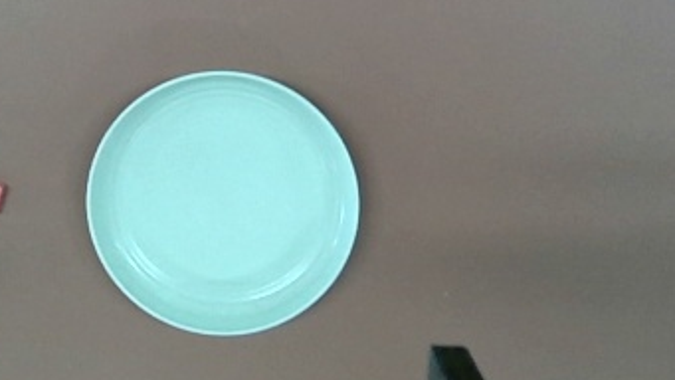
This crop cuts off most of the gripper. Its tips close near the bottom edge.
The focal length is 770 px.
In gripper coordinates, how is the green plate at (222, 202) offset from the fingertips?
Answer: Left by 1.3 cm, down by 7.6 cm, forward by 40.4 cm.
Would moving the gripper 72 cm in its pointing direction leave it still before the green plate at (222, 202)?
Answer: No.
